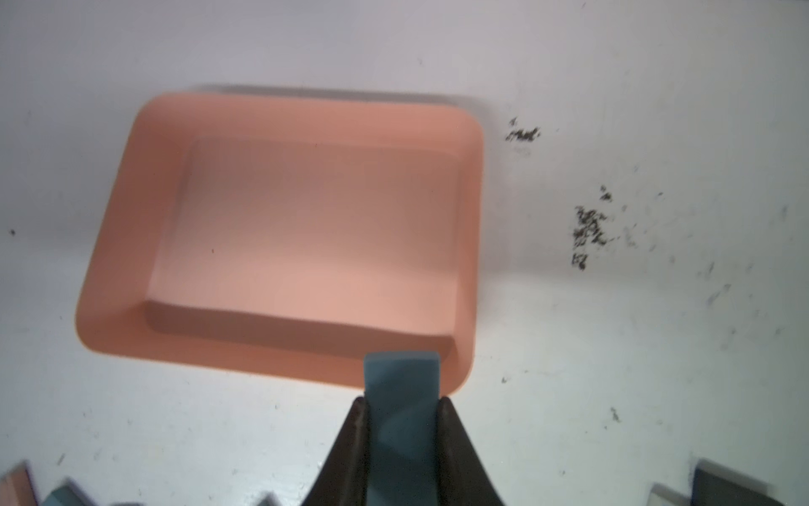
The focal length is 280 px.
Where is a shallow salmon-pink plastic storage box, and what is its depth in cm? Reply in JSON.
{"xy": [285, 254], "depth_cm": 23.1}
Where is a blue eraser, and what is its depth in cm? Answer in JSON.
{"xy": [403, 375], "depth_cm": 8.9}
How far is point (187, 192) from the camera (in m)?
0.249
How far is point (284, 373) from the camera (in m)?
0.205
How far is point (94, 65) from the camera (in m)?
0.287
